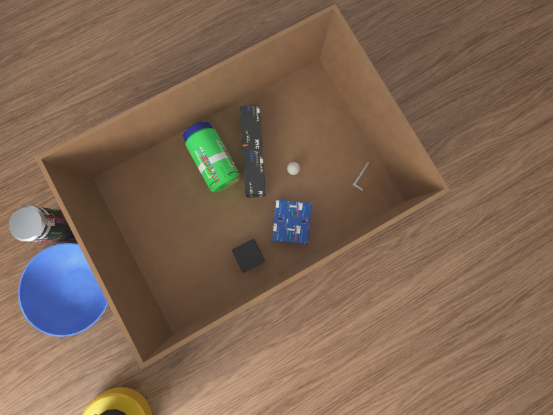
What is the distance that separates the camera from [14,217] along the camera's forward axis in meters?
0.60

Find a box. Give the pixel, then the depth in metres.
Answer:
[292,221], 0.698 metres

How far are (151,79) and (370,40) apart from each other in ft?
1.73

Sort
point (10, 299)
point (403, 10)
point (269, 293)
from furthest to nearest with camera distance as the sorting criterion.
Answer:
point (403, 10) > point (10, 299) > point (269, 293)

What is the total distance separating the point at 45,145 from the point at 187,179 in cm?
32.9

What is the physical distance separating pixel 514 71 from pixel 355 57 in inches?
17.75

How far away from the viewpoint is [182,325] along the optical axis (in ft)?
2.29

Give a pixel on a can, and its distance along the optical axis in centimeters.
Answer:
[39, 225], 59.6 centimeters

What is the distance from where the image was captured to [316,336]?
704mm

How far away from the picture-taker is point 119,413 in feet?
2.09

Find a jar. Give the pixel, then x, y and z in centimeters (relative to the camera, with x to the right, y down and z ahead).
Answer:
(211, 156), at (-13.3, -10.3, 66.5)

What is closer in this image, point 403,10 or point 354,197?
point 354,197

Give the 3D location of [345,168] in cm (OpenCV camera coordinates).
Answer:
(15.8, -8.9, 74.2)

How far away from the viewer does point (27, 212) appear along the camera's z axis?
597 mm

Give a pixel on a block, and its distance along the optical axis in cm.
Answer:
[248, 255], 69.0 cm

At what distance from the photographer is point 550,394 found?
0.70 m

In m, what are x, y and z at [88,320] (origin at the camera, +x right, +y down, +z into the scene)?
(-0.385, 0.232, 0.671)

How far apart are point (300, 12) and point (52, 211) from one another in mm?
702

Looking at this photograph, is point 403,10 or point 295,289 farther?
point 403,10

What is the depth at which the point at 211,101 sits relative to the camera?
683mm

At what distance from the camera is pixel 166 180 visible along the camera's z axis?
2.393 feet
